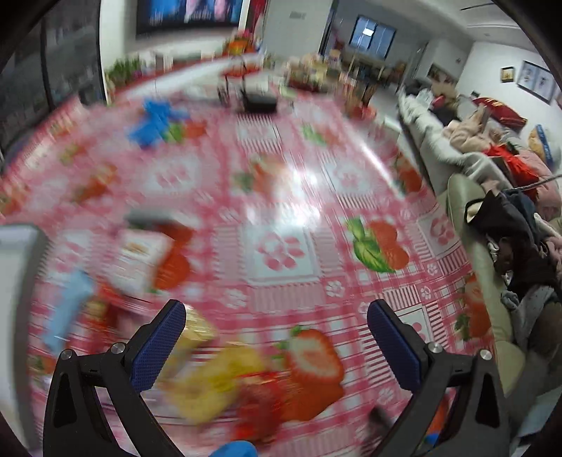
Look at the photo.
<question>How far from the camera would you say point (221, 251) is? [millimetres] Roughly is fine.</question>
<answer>211</answer>
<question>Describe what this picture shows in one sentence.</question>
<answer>A gripper with dark fingers and blue pads reaches over a table with a red-and-white strawberry-print cloth and several small packets, in a room with a cluttered sofa along the right side.</answer>
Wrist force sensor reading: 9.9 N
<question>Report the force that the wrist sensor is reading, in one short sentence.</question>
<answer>The wrist sensor reads 9.9 N.</answer>
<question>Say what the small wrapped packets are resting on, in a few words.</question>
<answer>On a patterned tablecloth.</answer>
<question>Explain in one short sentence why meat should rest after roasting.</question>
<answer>Resting lets the juices redistribute so the meat stays moist when it is cut.</answer>
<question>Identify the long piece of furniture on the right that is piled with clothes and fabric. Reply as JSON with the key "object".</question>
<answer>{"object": "sofa"}</answer>
